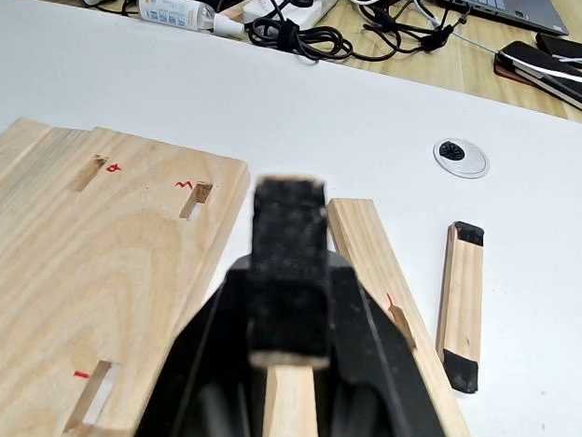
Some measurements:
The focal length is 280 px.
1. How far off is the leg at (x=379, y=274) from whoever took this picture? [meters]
0.202 m
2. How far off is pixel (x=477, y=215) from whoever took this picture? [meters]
0.268 m
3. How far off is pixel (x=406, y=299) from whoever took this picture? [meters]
0.193 m
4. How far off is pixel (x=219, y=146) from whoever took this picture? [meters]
0.288 m
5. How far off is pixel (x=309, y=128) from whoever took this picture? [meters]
0.315 m
